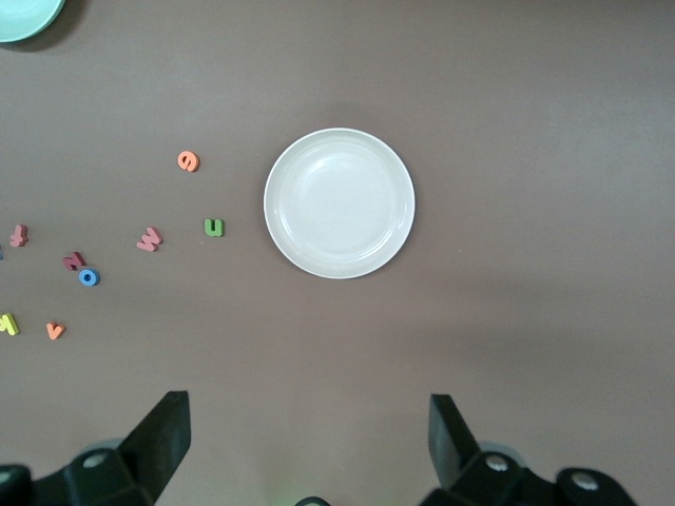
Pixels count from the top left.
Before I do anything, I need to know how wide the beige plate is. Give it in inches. around 7.9 in
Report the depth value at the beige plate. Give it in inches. around 21.9 in
